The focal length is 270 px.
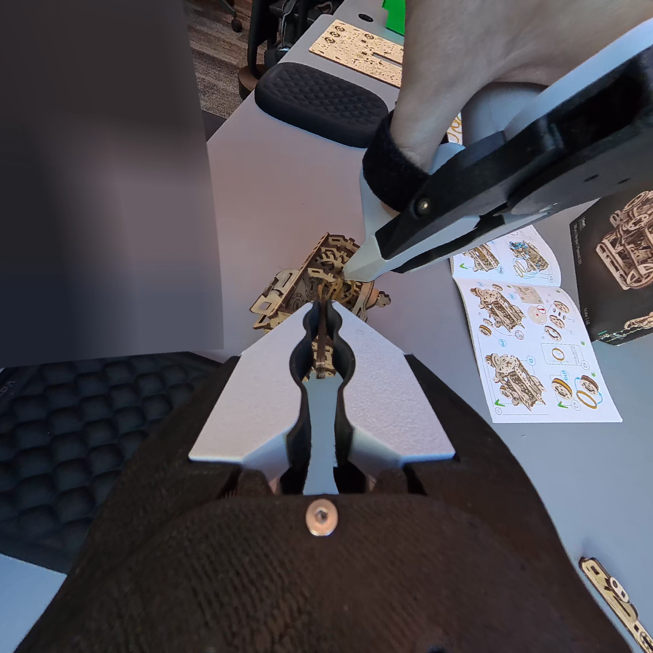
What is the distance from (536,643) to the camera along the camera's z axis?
1.47 inches

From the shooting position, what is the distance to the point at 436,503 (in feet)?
0.170

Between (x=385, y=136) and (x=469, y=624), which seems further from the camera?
(x=385, y=136)

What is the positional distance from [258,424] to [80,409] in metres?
0.166

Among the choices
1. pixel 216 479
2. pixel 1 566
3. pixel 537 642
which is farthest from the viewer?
pixel 1 566

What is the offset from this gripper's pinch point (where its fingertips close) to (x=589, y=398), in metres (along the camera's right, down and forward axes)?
(0.255, 0.083, 0.111)

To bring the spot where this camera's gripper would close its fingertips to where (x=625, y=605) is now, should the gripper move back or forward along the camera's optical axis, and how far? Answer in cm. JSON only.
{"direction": "forward", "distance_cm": 3.0}

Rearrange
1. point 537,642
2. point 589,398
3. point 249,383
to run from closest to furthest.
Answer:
point 537,642 < point 249,383 < point 589,398

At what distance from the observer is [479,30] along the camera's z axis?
8.1 cm

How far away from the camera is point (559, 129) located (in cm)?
7.4

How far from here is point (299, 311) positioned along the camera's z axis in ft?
0.396

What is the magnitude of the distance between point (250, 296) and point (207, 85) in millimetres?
2021

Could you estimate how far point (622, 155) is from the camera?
0.242 feet

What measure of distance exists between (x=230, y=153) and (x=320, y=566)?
38.2cm

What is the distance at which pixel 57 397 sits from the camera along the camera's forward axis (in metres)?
0.168

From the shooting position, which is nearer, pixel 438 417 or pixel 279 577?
pixel 279 577

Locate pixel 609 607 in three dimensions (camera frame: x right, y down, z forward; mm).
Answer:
(196, 195, 190)

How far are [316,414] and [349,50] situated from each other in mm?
631

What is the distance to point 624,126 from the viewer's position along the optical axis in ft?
0.213

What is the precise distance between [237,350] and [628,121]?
222 millimetres

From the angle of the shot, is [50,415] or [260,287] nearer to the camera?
[50,415]

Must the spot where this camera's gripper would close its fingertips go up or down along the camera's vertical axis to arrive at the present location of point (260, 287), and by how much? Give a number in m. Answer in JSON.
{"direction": "up", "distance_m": 0.023}

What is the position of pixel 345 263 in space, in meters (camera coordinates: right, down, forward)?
(0.013, -0.045, 0.194)

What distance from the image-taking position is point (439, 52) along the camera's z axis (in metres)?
0.086

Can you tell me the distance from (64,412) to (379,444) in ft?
0.652

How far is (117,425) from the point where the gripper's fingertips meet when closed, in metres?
0.147

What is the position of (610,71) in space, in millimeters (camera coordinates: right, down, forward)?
(66, -59, 64)
